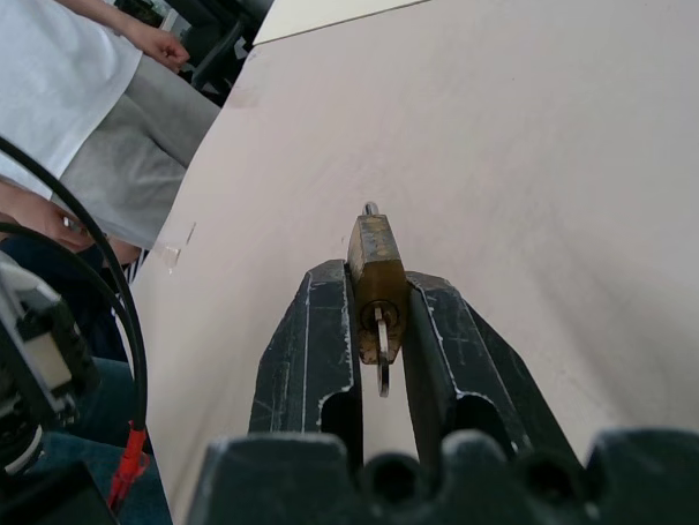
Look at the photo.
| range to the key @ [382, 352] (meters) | 0.085 |
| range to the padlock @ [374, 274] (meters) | 0.086 |
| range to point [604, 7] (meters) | 0.201 |
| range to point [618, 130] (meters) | 0.174 |
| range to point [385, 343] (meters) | 0.087 |
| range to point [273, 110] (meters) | 0.458 |
